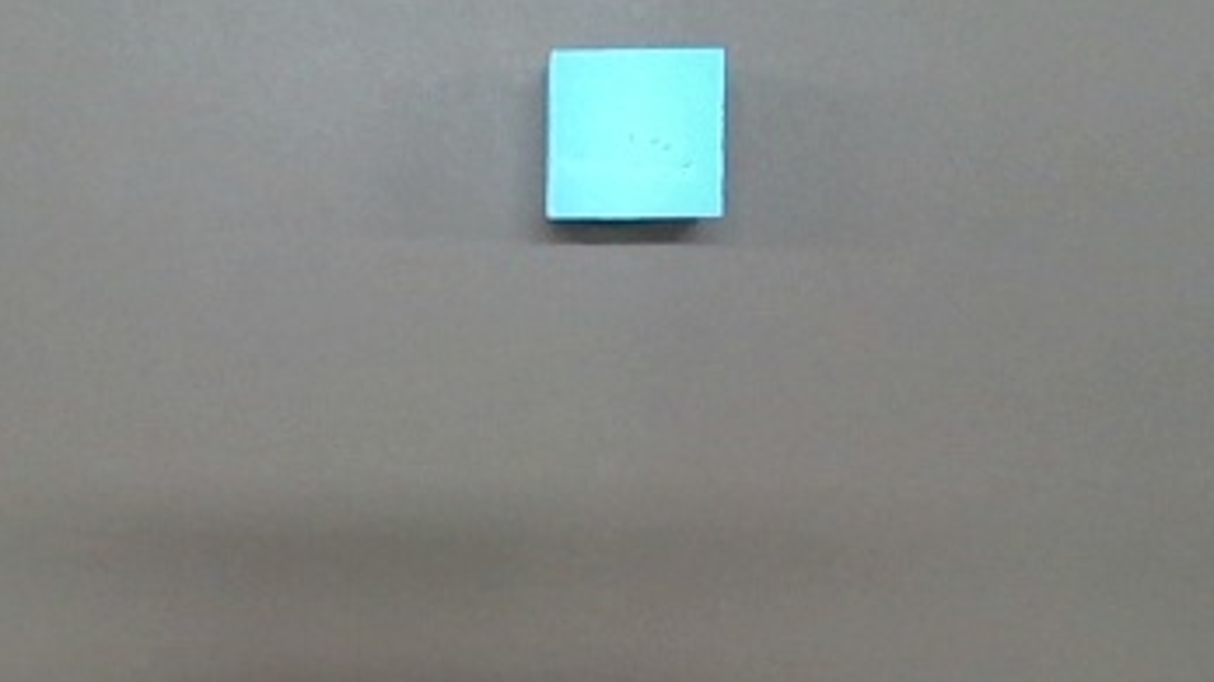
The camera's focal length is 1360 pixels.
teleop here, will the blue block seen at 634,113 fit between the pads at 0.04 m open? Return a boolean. false
